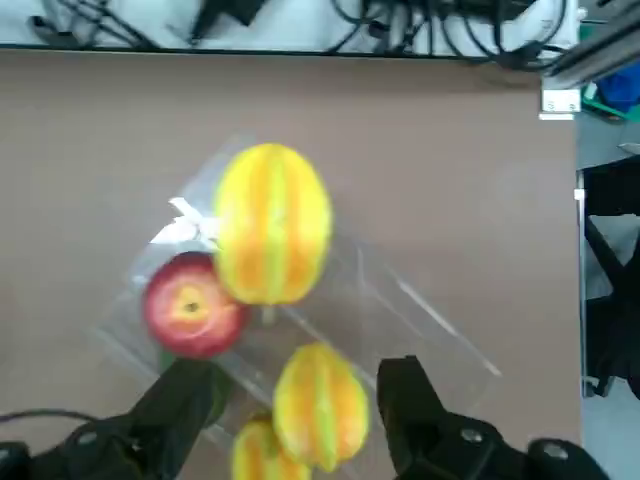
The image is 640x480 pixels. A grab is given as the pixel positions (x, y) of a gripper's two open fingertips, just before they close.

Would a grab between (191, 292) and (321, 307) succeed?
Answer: No

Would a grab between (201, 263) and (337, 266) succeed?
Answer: Yes

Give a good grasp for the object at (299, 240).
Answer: [[202, 216], [338, 233]]

